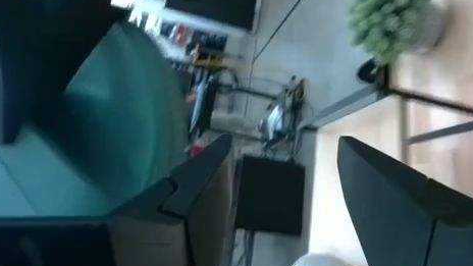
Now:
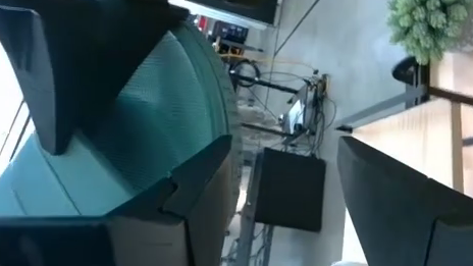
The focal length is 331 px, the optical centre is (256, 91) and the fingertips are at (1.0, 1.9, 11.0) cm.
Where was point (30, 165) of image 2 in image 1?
out of view
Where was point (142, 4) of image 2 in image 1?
out of view
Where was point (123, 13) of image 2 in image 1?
[69, 8]
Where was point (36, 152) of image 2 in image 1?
out of view
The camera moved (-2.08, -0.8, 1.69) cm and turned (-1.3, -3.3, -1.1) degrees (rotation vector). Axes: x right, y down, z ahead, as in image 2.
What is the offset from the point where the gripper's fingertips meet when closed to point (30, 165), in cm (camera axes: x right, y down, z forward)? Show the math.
Match in image 1: out of view, so can't triangulate
Estimated depth ≈ 14.5 cm
Right of the camera ≈ -10.1 cm
Down from the camera ≈ 3.3 cm
From the fingertips = (right, down, depth) - fingertips = (-10.1, 3.3, 14.5) - (1.0, 1.9, 11.0) = (-11.1, 1.4, 3.5) cm
If I closed now, would that point be between the fingertips? no
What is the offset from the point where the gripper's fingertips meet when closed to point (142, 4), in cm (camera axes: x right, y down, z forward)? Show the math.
Match in image 1: out of view, so can't triangulate
Estimated depth ≈ 12.8 cm
Right of the camera = (x - centre x) × depth / focal length = (142 - 256) × 12.8 / 331 = -4.4 cm
Down from the camera = (y - centre y) × depth / focal length = (4 - 91) × 12.8 / 331 = -3.4 cm
From the fingertips = (right, down, depth) - fingertips = (-4.4, -3.4, 12.8) - (1.0, 1.9, 11.0) = (-5.4, -5.3, 1.8) cm
If I closed now, would that point be between the fingertips? no
